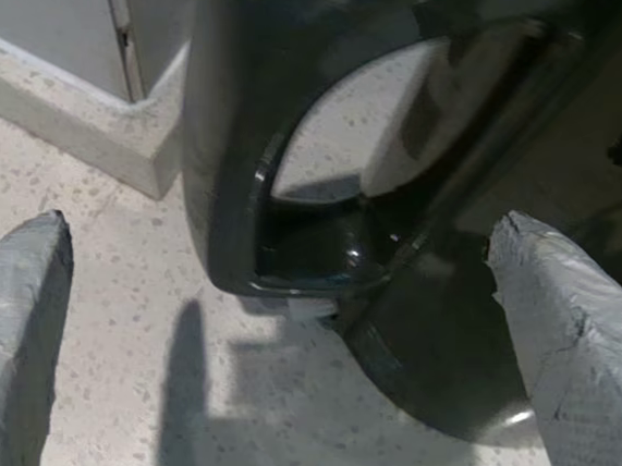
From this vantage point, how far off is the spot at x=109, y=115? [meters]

Depth: 0.277 meters.

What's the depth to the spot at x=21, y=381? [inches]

3.6 inches from the camera.

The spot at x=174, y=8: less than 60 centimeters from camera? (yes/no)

yes

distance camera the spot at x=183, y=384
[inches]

The depth is 11.0 inches.

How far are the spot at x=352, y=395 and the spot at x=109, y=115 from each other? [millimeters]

About 148 millimeters, straight-line.

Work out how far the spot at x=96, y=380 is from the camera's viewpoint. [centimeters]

Roughly 27.5 centimeters.

